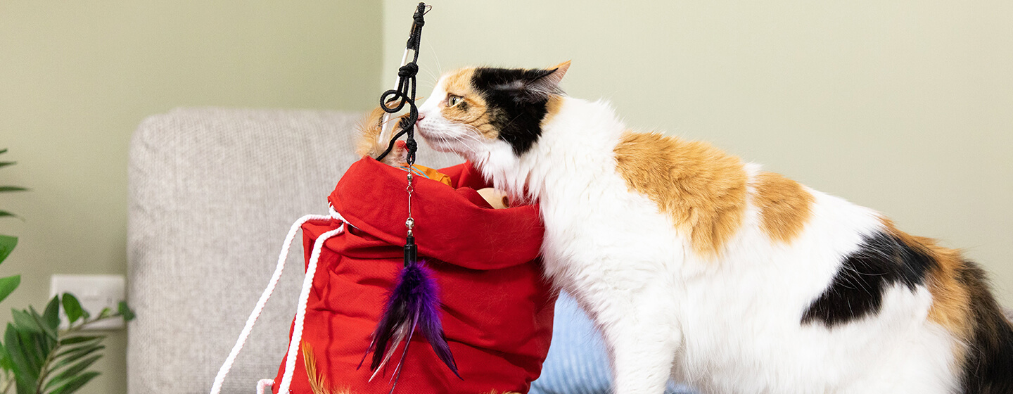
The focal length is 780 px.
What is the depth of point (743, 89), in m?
1.02
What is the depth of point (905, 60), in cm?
86.3
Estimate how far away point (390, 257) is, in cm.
59.7
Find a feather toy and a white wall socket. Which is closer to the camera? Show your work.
Feather toy: pixel (409, 320), depth ≈ 55.7 cm
White wall socket: pixel (92, 296), depth ≈ 131.1 cm
Compare the depths: 55.7 < 131.1
Closer to the camera: feather toy
